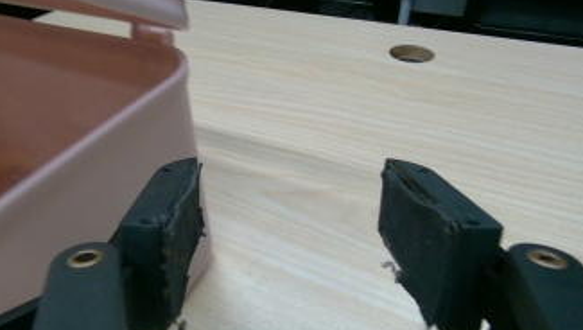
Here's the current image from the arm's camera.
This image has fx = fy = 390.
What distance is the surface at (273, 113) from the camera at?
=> 36 cm
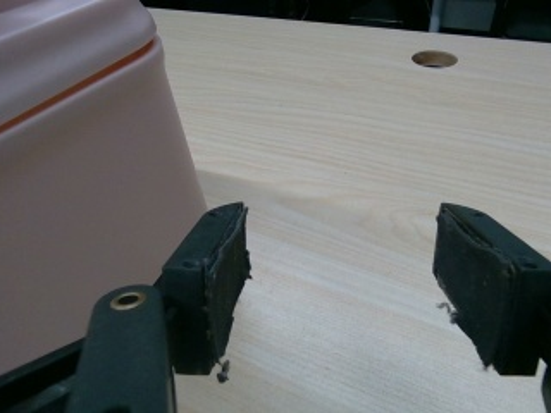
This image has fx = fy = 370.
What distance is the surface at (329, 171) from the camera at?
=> 28 cm
